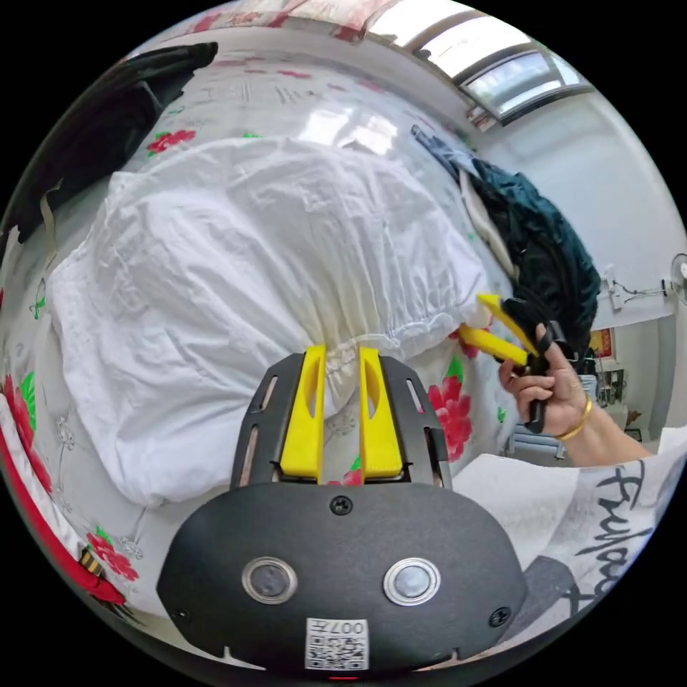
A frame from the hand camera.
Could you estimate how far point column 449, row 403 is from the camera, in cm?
31.3
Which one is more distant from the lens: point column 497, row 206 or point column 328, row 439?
point column 497, row 206
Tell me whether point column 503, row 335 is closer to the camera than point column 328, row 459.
no
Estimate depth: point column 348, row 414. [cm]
23.2
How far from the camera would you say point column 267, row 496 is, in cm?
4.7
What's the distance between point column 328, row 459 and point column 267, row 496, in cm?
18.5
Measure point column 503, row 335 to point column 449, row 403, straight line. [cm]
32.6
